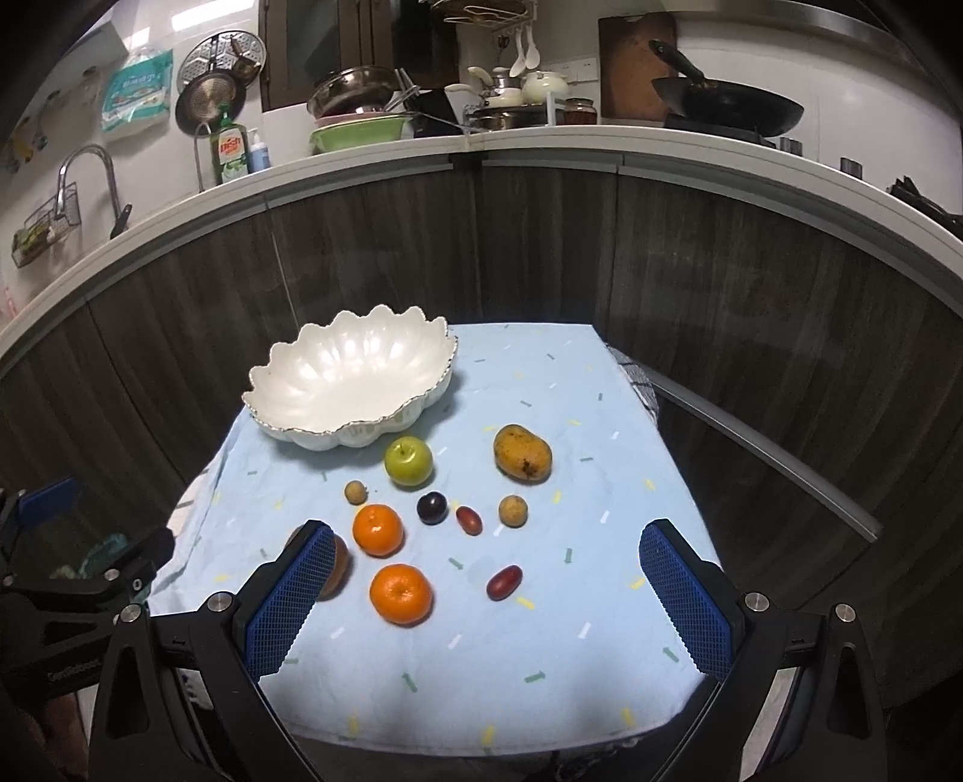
How much distance lies between the mango near (522, 452) and the white scalloped bowl near (352, 385), point to point, in inches?
Answer: 11.0 inches.
Would you say the white scalloped bowl or the mango is farther from the camera?
Answer: The white scalloped bowl.
How much is the width of the green apple, in inches?
Answer: 1.9 inches.
the depth at the cloth-covered table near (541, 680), in inches?
Answer: 8.3 inches.
Quick check: how far is the green apple near (408, 461) from the dark plum near (432, 507), in inches?
Answer: 2.0 inches.
